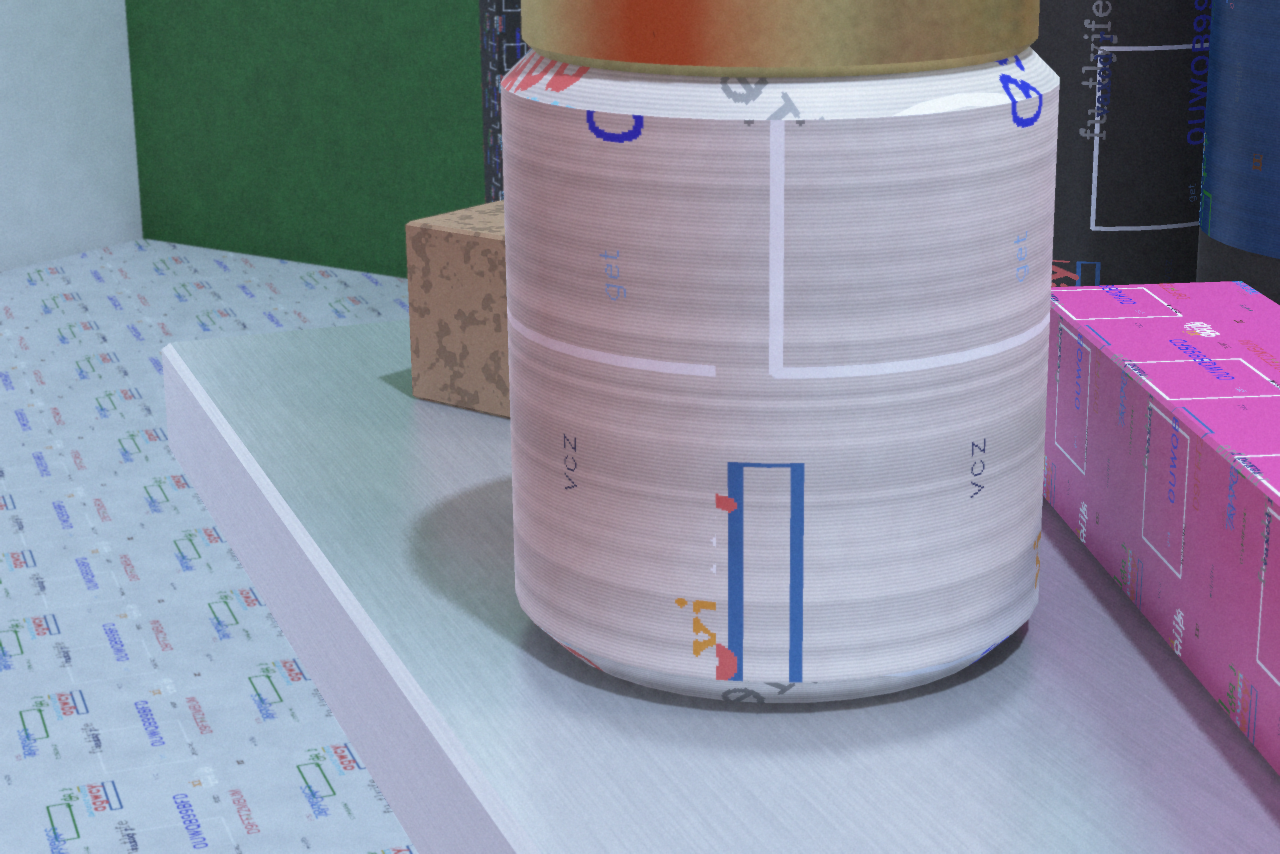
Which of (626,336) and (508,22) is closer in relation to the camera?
(626,336)

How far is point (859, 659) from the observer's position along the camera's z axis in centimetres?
34.7

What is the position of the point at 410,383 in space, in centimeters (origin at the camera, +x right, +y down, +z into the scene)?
(-5.4, -1.0, 53.8)

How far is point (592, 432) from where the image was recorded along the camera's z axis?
0.348m

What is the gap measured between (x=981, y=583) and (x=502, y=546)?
4.20 inches

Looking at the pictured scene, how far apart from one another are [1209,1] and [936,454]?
0.234 meters

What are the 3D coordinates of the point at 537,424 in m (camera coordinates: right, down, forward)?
(-0.016, 0.000, 0.360)

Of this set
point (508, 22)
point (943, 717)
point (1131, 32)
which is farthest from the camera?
point (508, 22)

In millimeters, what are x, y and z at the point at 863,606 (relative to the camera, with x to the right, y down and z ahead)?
(34, 27, 345)

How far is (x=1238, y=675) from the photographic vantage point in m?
0.341

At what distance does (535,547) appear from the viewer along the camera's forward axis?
0.367 metres

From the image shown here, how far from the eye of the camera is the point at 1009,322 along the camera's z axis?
0.347 m

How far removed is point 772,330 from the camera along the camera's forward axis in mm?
332

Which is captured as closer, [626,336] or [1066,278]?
[626,336]

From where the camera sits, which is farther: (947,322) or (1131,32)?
(1131,32)

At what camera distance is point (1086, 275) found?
54.7 centimetres

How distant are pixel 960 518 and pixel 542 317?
7.2 cm

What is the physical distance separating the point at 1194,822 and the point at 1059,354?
0.138 meters

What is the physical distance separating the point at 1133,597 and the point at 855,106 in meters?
0.115

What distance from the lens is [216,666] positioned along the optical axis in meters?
2.465

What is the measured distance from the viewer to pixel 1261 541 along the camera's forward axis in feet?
1.081

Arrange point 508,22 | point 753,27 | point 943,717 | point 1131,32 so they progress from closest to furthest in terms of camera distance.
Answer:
point 753,27 < point 943,717 < point 1131,32 < point 508,22

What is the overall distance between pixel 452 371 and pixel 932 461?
0.193m
